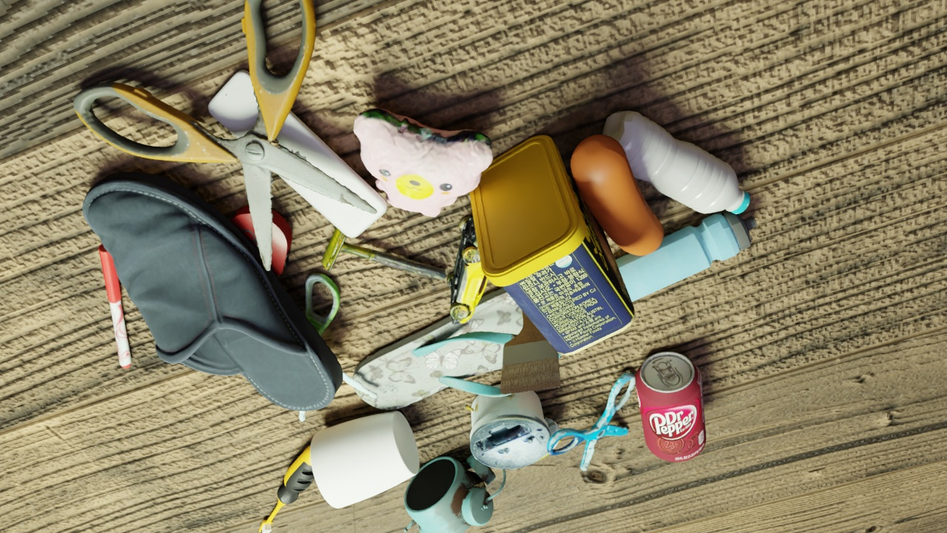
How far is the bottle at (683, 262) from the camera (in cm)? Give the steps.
Edge pixels: (623, 281), (746, 224)
Actual size across the line of sight: about 11.8 cm
Size in pixels = sqrt((746 - 623)^2 + (281 - 224)^2) = 136 px
Focal length: about 680 px
Distance = focal length * actual size / size in pixels = 680 * 11.8 / 136 = 59.0 cm
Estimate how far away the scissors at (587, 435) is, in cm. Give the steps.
Edge pixels: (547, 452), (635, 377)
Actual size across the line of sight: about 12.1 cm
Size in pixels = sqrt((635 - 547)^2 + (452 - 377)^2) = 116 px
Distance = focal length * actual size / size in pixels = 680 * 12.1 / 116 = 70.9 cm
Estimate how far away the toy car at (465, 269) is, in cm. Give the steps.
Edge pixels: (464, 218), (468, 321)
Actual size across the line of sight: about 8.8 cm
Size in pixels = sqrt((468 - 464)^2 + (321 - 218)^2) = 103 px
Distance = focal length * actual size / size in pixels = 680 * 8.8 / 103 = 58.1 cm
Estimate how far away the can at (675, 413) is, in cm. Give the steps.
Edge pixels: (666, 351), (675, 461)
Actual size across the line of sight: about 11.3 cm
Size in pixels = sqrt((675 - 666)^2 + (461 - 351)^2) = 110 px
Distance = focal length * actual size / size in pixels = 680 * 11.3 / 110 = 69.9 cm
